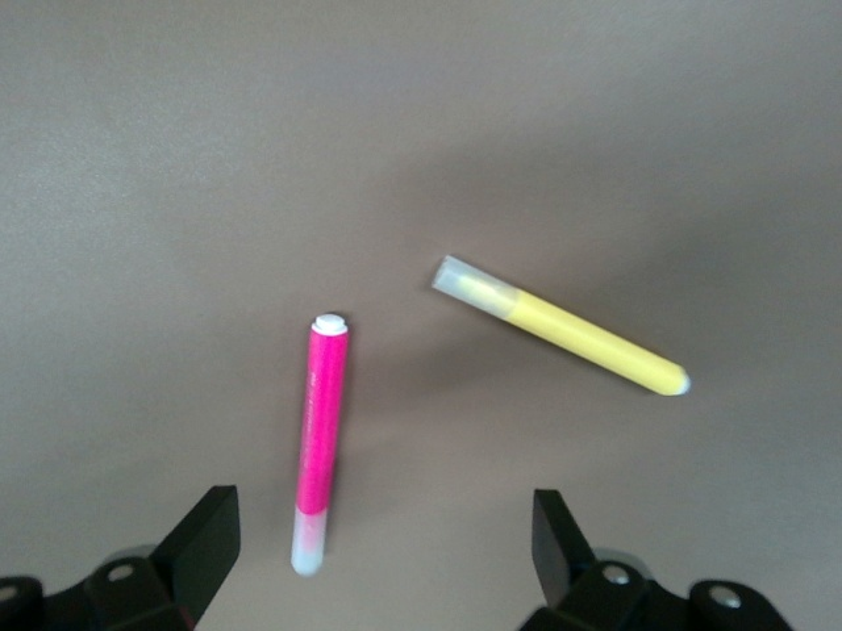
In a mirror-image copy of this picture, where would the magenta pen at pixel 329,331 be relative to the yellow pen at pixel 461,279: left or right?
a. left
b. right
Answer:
b
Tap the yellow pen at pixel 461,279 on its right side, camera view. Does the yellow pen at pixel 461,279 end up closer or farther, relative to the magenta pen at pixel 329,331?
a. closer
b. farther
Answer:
a
